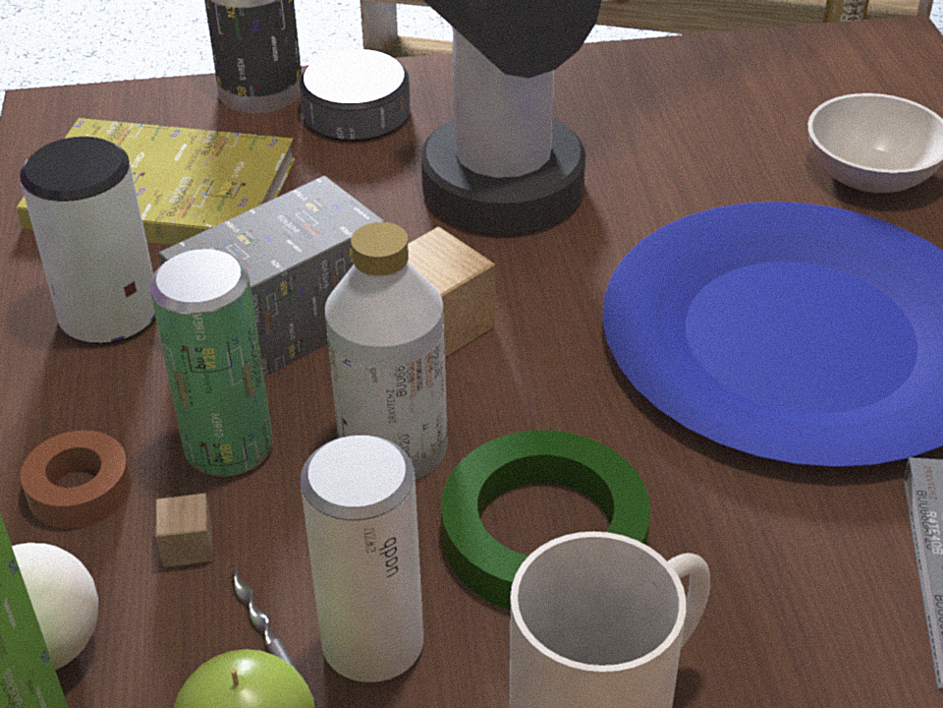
the can near 213,361 vs the surface at 924,53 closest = can near 213,361
the bottle near 388,349 camera depth (mm) = 766
closest to lens, the surface at 41,85 or the mug near 601,622 = mug near 601,622
distance camera to the surface at 714,151 (mm) = 1086
the can near 213,361 to the bottle near 388,349 dist (mm) = 96
the surface at 382,431 camera depth (mm) = 807
farther one between the surface at 254,663 and the surface at 252,141 = surface at 252,141
sensor-to-surface at 204,242 distance (mm) = 889
